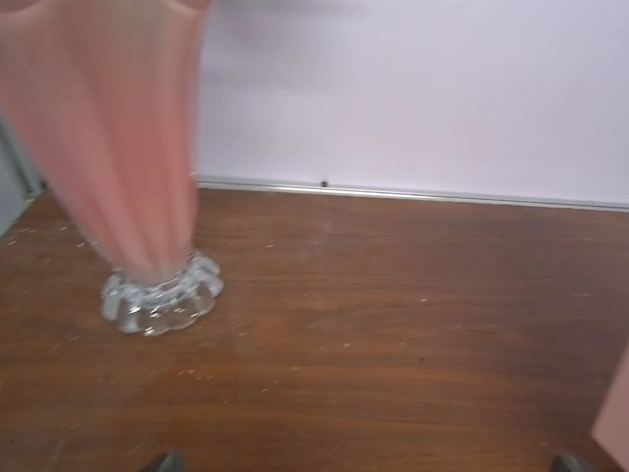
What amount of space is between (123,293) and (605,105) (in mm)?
598

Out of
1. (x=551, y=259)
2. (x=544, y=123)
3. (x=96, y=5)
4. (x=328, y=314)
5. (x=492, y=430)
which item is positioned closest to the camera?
(x=96, y=5)

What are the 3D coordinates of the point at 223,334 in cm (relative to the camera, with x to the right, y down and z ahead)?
(-6.9, 7.3, 30.6)

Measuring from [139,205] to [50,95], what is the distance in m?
0.08

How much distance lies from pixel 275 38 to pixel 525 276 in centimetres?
38.3

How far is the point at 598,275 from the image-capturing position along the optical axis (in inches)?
14.16

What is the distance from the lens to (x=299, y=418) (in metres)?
0.26

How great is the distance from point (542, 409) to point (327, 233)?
0.24 metres

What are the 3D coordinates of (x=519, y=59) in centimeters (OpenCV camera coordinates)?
(25.9, -20.6, 44.4)

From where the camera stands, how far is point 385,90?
1.587 feet

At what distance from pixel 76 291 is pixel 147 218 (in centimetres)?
11.6

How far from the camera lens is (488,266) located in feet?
1.21

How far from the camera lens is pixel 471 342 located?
299 mm

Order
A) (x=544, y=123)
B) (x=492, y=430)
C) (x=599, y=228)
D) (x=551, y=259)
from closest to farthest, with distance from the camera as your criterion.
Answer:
(x=492, y=430) → (x=551, y=259) → (x=599, y=228) → (x=544, y=123)

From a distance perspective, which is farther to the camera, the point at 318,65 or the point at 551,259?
the point at 318,65

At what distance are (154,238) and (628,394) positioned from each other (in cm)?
30.3

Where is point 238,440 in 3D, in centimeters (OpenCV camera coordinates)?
(-4.7, 12.3, 24.7)

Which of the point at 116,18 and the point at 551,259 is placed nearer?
the point at 116,18

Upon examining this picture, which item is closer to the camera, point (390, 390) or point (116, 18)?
point (116, 18)

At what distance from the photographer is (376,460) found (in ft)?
0.77

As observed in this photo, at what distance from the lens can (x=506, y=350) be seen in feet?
0.96

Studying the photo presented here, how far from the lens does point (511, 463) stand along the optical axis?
0.754ft

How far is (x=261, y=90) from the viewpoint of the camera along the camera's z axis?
1.636ft
